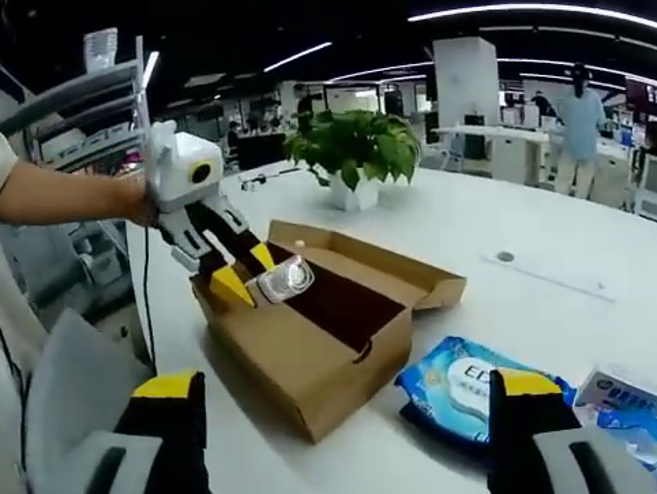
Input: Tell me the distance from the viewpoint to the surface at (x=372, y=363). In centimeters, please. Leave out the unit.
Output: 26
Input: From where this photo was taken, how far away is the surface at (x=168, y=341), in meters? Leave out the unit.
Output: 0.41
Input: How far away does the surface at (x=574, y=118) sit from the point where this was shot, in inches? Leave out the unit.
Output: 60
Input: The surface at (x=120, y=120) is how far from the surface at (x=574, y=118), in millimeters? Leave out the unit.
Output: 5078
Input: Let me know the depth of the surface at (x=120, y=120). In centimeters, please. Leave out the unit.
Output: 288
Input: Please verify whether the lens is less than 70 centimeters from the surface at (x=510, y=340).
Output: yep
